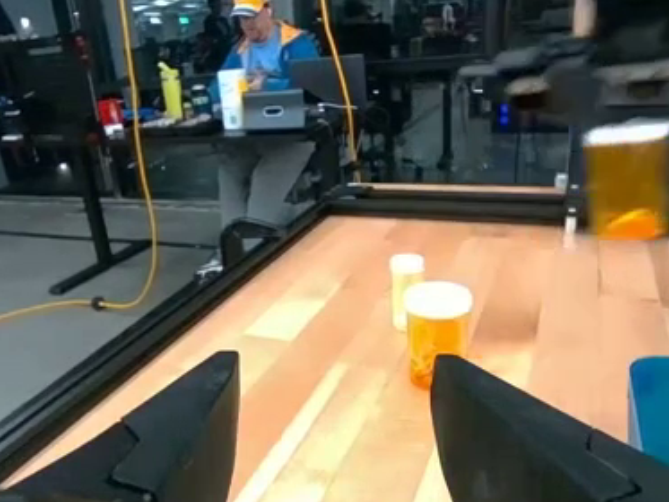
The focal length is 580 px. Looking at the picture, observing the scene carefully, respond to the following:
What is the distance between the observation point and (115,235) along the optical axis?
3580 mm

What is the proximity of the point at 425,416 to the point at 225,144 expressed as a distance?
2121 mm

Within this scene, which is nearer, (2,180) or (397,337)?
(397,337)

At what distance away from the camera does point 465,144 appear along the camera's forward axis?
327.2cm

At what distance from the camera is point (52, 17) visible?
3586 mm

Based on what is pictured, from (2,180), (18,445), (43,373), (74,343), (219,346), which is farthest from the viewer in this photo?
(2,180)

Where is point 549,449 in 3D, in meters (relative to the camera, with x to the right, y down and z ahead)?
(0.025, 0.024, 0.070)

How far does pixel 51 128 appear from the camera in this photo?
2460 millimetres

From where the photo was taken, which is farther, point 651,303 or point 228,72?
point 228,72

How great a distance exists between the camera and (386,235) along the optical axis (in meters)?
0.73

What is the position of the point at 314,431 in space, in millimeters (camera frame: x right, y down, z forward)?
(-13, 116, 369)

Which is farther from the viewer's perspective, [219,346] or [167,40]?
[167,40]

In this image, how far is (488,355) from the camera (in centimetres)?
44.8

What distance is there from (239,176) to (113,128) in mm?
593

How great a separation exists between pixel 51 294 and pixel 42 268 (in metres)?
0.45

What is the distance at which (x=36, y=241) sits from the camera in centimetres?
365.1

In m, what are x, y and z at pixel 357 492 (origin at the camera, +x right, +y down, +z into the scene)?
(0.013, 0.133, 0.315)

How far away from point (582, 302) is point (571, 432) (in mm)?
489

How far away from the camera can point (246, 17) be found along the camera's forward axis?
2430 mm

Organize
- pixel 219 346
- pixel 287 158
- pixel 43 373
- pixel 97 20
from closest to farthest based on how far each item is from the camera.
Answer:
pixel 219 346 < pixel 43 373 < pixel 287 158 < pixel 97 20

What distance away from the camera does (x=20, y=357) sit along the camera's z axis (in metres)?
2.23

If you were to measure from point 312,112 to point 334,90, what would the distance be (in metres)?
0.27

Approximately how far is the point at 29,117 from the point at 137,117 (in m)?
0.64
